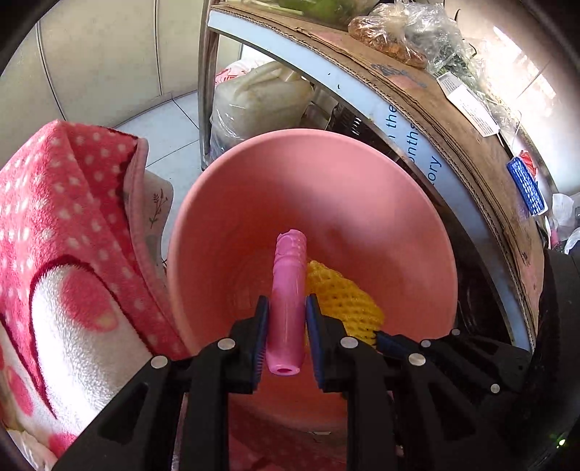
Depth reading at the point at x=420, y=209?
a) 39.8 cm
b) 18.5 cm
b)
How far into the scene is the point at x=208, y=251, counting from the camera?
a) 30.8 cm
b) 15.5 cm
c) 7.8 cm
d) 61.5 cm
b)
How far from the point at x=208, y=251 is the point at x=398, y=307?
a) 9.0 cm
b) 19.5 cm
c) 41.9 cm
b)
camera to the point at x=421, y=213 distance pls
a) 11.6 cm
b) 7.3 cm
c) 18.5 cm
c)
